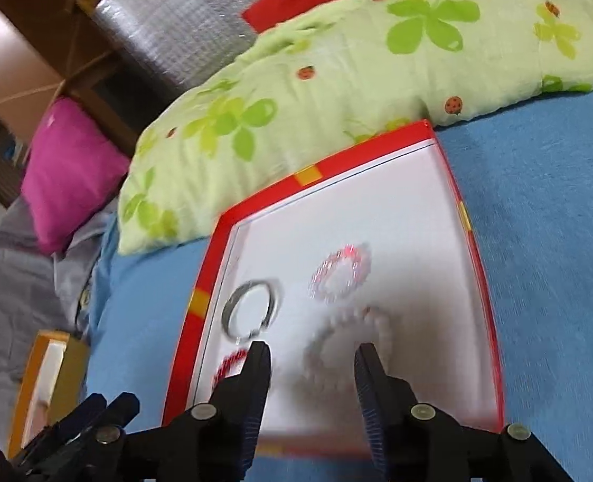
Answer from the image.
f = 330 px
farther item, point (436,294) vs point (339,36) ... point (339,36)
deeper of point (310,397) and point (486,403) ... point (310,397)
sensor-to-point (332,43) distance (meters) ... 0.289
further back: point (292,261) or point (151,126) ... point (151,126)
